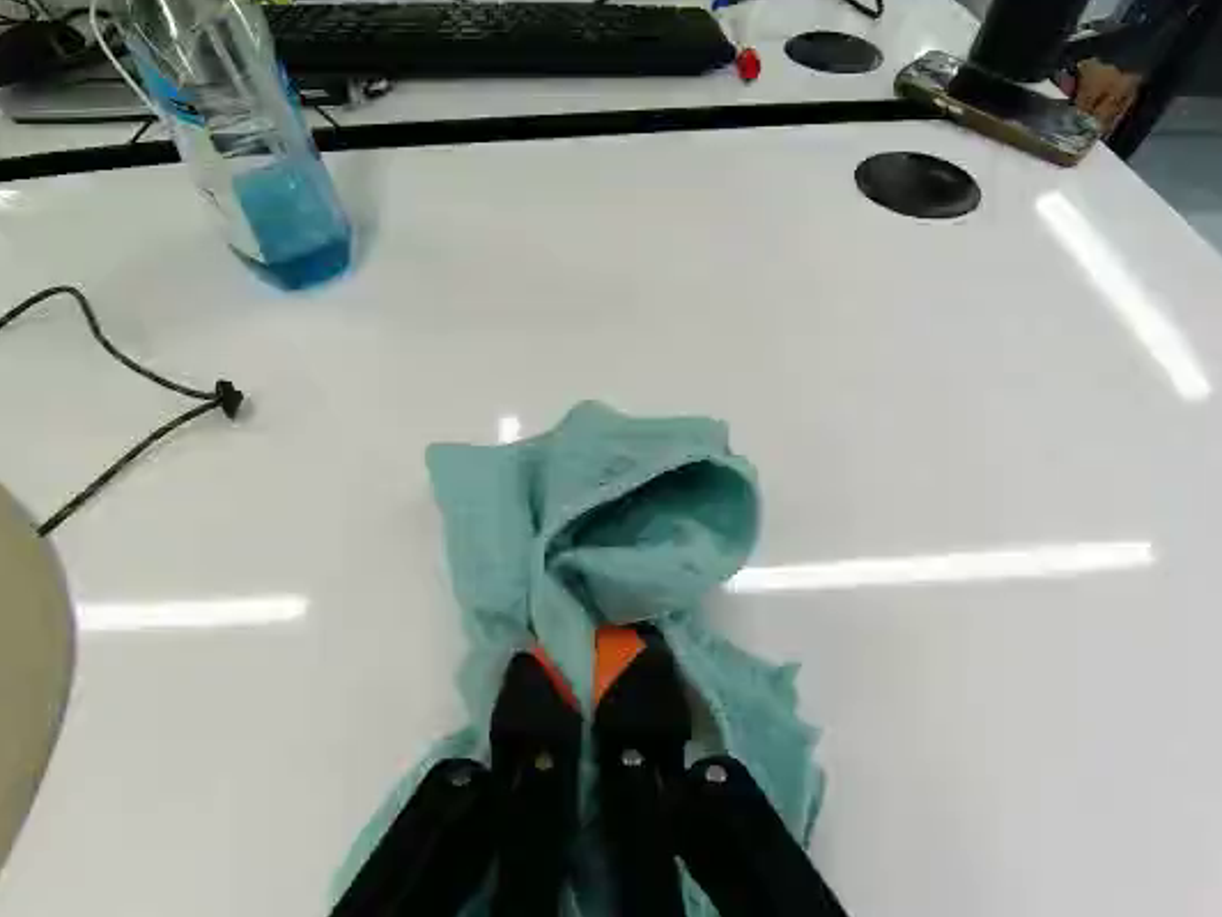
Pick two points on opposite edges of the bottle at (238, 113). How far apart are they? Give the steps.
True span ≈ 6.8 cm
Endpoints: (173, 141), (293, 90)
Apparent span = √((293 − 173)² + (141 − 90)²) = 130 px
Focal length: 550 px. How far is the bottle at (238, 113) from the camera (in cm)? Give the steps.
Depth = focal length × true span ÷ apparent span = 550 × 6.8 ÷ 130 = 28.8 cm
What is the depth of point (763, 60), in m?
0.499
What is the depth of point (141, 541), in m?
0.252
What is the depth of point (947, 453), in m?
0.280
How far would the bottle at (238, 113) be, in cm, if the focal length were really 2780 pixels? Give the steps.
Depth = focal length × true span ÷ apparent span = 2780 × 6.8 ÷ 130 = 145.4 cm
